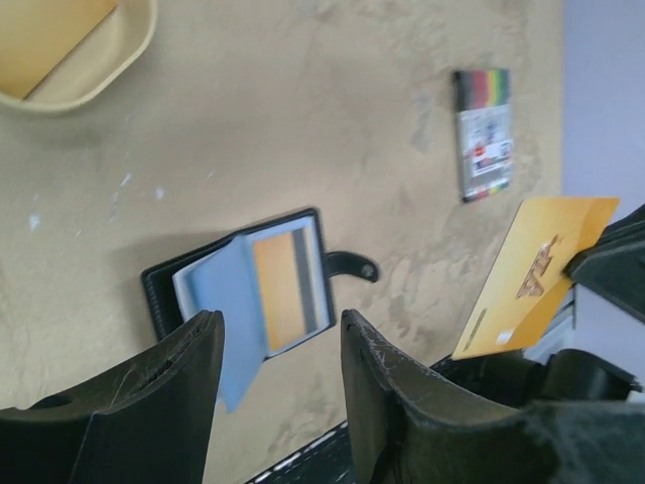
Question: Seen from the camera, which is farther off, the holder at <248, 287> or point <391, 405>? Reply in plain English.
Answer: The holder at <248, 287> is the more distant one.

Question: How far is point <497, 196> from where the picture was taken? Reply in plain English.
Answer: The camera is 551 mm from point <497, 196>.

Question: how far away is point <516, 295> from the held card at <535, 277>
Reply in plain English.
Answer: approx 11 mm

